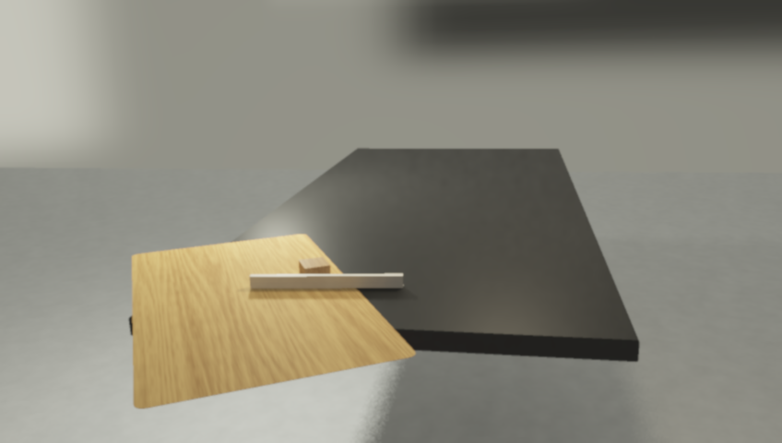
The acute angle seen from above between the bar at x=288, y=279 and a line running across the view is 3°.
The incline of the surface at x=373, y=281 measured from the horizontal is 90°.
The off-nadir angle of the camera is 75°.
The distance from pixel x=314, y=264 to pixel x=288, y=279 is 6 cm.
